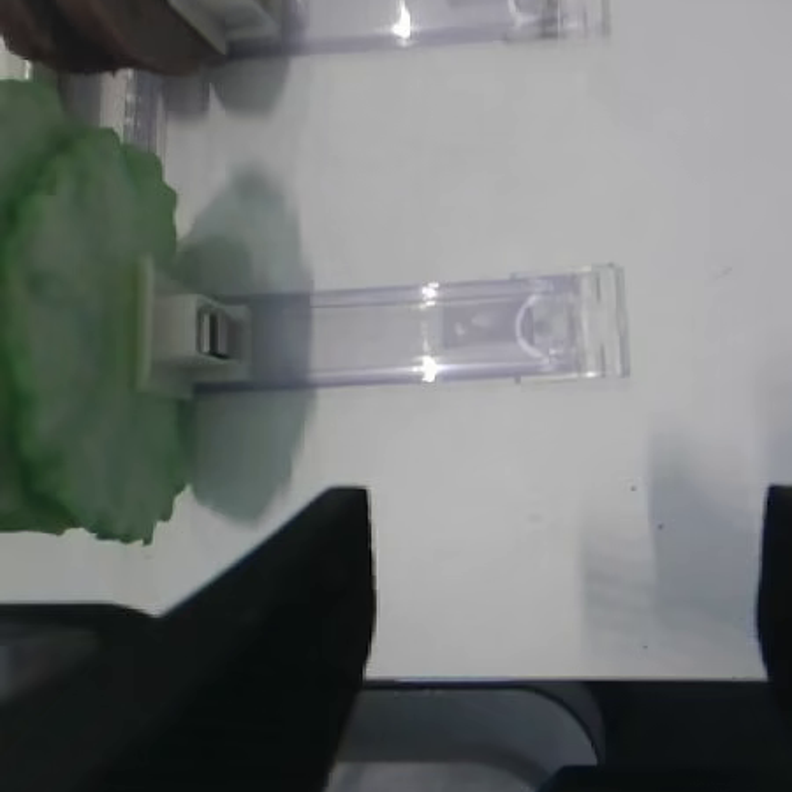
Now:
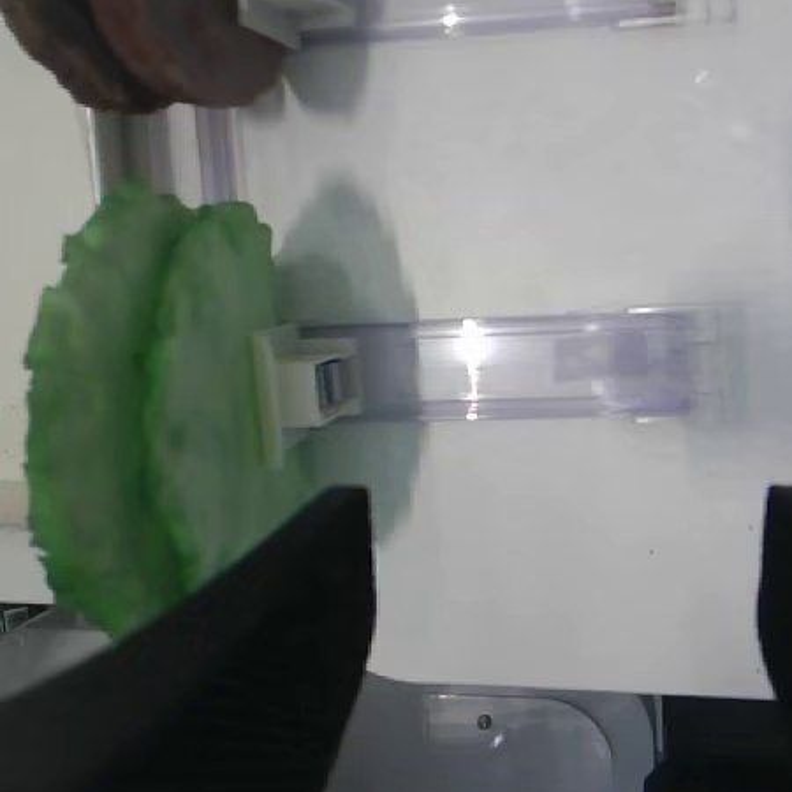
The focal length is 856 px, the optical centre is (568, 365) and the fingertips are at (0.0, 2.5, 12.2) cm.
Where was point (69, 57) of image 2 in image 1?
out of view
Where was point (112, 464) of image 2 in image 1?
out of view
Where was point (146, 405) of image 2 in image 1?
[10, 240]
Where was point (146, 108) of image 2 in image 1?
[73, 63]
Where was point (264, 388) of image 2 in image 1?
[142, 310]
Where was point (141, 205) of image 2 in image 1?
[42, 100]
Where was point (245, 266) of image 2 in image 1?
[142, 204]
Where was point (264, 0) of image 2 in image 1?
out of view
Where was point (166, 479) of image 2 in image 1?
[17, 315]
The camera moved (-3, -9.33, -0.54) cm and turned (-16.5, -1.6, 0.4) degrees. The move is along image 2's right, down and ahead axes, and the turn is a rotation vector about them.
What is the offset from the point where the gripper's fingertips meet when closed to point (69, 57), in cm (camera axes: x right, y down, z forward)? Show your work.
In image 1: out of view, so can't triangulate
Depth by eye ~ 21.7 cm
Right of the camera ~ -12.5 cm
Down from the camera ~ -7.7 cm
From the fingertips = (right, down, depth) - fingertips = (-12.5, -7.7, 21.7) - (0.0, 2.5, 12.2) = (-12.5, -10.2, 9.5) cm
Between the fingers? no
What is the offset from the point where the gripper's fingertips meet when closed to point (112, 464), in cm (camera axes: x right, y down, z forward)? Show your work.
In image 1: out of view, so can't triangulate
Depth by eye ~ 18.7 cm
Right of the camera ~ -9.8 cm
Down from the camera ~ 2.1 cm
From the fingertips = (right, down, depth) - fingertips = (-9.8, 2.1, 18.7) - (0.0, 2.5, 12.2) = (-9.8, -0.4, 6.5) cm
Between the fingers? no
